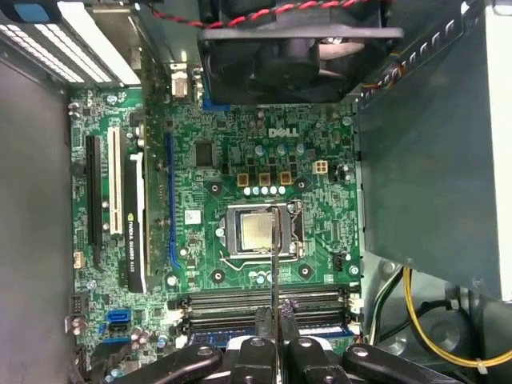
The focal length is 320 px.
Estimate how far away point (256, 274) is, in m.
0.273
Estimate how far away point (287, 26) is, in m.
0.134
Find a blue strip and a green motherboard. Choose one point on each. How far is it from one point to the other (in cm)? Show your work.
Blue strip: at (173, 255), depth ≈ 25.5 cm
Green motherboard: at (246, 186), depth ≈ 26.8 cm
Gap in the image plane ≈ 8.1 cm
Depth gap = 26.8 - 25.5 = 1.3 cm
Distance = √(gap in the image plane² + depth gap²) = √(8.1² + 1.3²) = 8.2 cm
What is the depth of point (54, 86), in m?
0.250
